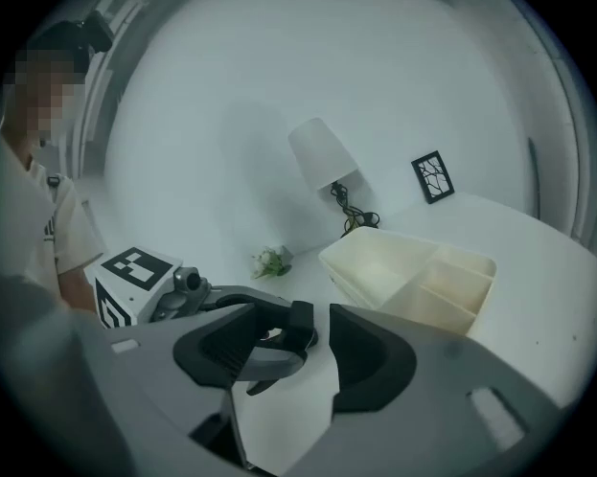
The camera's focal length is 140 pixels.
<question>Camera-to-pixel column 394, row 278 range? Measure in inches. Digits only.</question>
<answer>9.7</answer>
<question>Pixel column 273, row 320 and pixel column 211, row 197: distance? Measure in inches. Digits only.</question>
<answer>26.0</answer>
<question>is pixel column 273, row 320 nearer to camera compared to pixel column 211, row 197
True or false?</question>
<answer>True.</answer>
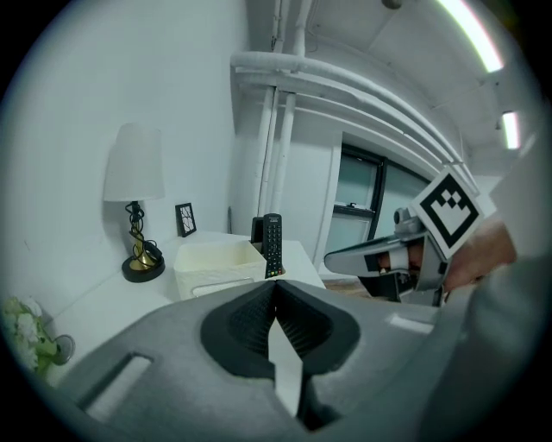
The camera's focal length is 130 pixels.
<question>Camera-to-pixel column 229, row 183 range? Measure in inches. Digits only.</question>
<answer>49.2</answer>
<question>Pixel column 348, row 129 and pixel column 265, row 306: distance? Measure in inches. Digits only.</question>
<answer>69.5</answer>
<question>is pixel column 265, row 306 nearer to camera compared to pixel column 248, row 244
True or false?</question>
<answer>True.</answer>
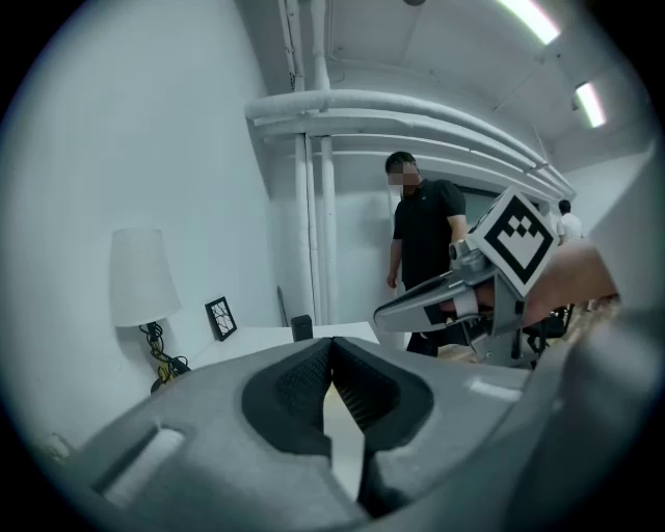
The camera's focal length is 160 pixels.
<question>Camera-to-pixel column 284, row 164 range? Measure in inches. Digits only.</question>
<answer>47.5</answer>
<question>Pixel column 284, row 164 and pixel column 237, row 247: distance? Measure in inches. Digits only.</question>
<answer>35.8</answer>
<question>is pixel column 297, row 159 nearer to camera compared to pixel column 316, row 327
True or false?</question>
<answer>False.</answer>
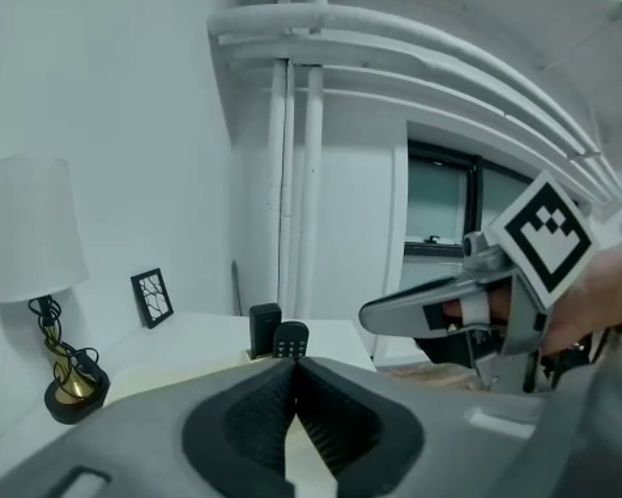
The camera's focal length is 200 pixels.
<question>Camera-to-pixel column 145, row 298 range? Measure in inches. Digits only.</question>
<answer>16.8</answer>
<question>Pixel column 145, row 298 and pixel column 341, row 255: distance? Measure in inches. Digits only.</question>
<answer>41.7</answer>
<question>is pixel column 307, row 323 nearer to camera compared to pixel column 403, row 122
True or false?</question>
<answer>True.</answer>
